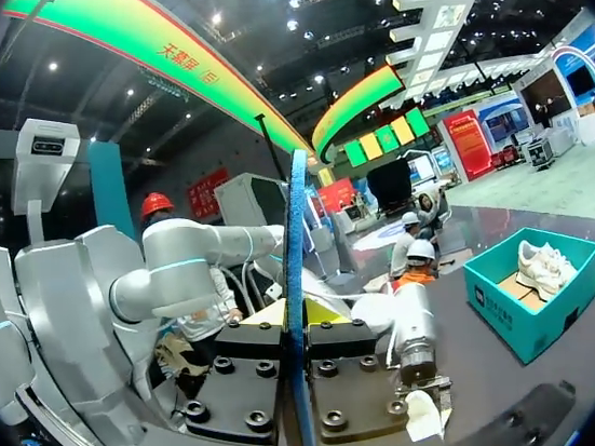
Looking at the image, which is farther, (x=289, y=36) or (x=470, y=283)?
(x=289, y=36)

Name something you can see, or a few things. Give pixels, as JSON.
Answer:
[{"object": "insole", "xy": [296, 293]}]

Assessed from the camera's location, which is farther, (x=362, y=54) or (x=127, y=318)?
(x=362, y=54)

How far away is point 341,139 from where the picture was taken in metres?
8.268

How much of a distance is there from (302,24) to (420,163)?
18.757 ft

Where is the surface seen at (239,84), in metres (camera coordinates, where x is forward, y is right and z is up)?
(5.282, -1.588, 3.763)

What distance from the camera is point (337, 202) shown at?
25.293 ft

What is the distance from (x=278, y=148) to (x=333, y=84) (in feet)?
10.381

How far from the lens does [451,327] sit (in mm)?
496

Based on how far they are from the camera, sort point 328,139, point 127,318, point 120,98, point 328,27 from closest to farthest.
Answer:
1. point 127,318
2. point 120,98
3. point 328,27
4. point 328,139

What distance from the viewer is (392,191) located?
20.873ft

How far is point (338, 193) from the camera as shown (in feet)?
25.359

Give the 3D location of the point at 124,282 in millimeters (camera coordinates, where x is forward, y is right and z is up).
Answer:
(398, -391, -138)

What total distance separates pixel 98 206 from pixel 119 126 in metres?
5.204

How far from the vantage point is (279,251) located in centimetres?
68.6

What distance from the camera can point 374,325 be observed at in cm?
45.3

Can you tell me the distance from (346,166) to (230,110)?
14.887ft

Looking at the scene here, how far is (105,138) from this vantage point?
4.724m
